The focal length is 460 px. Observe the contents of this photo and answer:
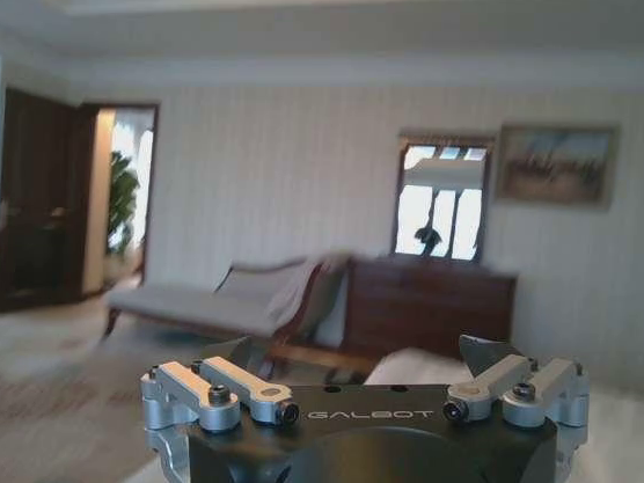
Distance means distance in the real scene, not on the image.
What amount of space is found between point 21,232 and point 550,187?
171.38 inches

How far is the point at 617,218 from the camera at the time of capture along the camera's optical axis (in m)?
3.154

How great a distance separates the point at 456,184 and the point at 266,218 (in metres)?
1.577

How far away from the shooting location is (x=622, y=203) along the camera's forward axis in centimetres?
314.6

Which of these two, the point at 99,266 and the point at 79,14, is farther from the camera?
the point at 99,266

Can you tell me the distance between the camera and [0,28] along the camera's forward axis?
3709 millimetres

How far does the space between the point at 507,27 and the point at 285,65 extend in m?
1.740

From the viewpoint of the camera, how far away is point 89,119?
14.375 ft

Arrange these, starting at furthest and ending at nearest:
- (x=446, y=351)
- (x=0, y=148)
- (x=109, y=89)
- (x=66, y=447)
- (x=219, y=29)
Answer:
1. (x=109, y=89)
2. (x=0, y=148)
3. (x=219, y=29)
4. (x=446, y=351)
5. (x=66, y=447)

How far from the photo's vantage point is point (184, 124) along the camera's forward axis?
4.133m

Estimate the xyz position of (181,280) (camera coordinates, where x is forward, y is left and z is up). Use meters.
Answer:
(4.149, 1.264, -0.356)

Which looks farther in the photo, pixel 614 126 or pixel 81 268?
pixel 81 268

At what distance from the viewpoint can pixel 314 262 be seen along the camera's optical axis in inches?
121.42

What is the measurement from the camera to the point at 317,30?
3.187 m

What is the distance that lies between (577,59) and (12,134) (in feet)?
14.736

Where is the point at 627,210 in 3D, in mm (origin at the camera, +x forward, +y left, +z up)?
(3137, -2137, 219)

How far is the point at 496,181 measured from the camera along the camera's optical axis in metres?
3.383

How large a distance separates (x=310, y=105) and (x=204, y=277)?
175.0cm

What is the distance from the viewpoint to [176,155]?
4163 millimetres

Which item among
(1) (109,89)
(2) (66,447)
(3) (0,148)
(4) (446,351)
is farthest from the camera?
(1) (109,89)

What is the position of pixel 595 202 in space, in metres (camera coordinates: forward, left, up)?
(3.193, -1.948, 0.280)

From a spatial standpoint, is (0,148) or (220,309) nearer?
(220,309)

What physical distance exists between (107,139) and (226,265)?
1805mm
